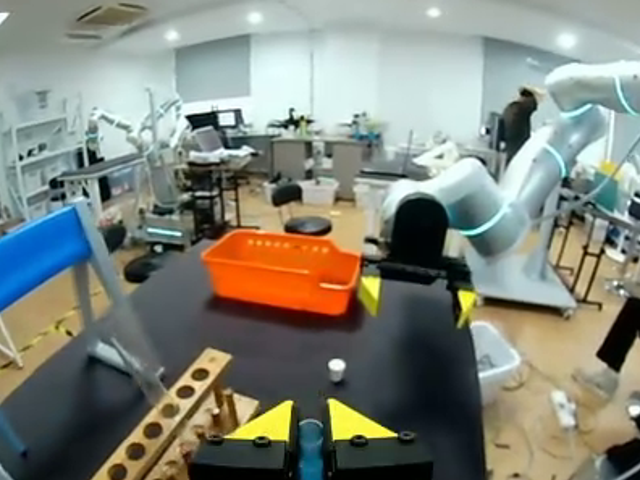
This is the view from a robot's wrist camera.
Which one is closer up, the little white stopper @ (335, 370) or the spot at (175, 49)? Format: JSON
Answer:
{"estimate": "little white stopper @ (335, 370)"}
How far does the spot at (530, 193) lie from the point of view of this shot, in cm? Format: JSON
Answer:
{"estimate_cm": 50.5}
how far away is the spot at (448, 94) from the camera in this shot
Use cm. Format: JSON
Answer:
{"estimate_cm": 462.4}
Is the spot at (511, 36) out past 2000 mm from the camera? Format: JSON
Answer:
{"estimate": true}
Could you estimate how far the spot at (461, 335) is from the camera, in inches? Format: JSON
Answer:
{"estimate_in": 21.9}
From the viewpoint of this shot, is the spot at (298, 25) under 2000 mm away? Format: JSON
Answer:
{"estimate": false}
